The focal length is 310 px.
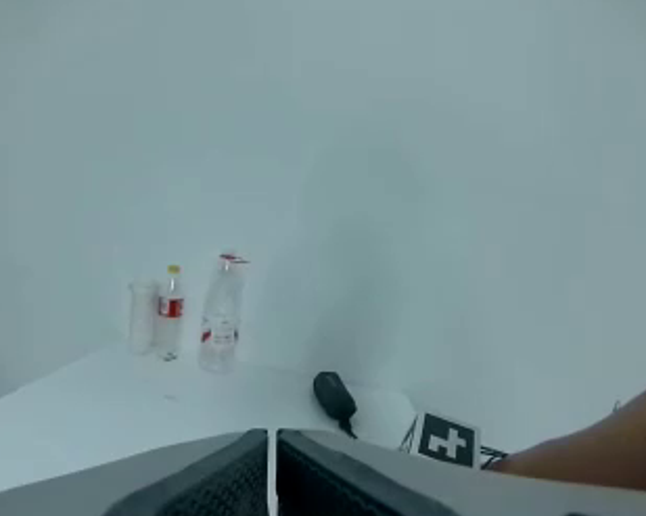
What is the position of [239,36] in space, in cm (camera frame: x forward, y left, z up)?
(73.9, 20.5, 60.4)

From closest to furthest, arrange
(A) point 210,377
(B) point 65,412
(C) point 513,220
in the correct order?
(B) point 65,412 → (A) point 210,377 → (C) point 513,220

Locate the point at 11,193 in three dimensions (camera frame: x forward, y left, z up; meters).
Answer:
(0.723, 0.998, 0.233)

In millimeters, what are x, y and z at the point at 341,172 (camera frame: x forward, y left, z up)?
(759, -48, 208)

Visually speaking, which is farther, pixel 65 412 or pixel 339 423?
pixel 339 423

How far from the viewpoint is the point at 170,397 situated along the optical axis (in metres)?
0.555

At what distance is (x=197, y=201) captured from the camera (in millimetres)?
750

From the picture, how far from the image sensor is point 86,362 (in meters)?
0.592

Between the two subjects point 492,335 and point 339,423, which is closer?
point 339,423

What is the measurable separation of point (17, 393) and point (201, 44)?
95.1 cm

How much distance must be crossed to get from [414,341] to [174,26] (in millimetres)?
1093

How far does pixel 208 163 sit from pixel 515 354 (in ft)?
3.123

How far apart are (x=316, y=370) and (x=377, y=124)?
25.18 inches

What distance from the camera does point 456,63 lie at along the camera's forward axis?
75.4 cm

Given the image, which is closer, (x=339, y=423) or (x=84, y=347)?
(x=339, y=423)

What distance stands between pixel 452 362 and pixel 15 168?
1449 millimetres

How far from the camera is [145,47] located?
2.396 feet

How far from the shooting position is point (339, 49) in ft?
2.452

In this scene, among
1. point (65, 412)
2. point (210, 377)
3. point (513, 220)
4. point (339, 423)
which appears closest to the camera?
point (65, 412)

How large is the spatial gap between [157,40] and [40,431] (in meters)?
0.998

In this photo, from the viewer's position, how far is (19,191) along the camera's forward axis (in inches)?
28.56

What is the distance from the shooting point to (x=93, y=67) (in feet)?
2.380

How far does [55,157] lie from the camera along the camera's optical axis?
2.390 ft
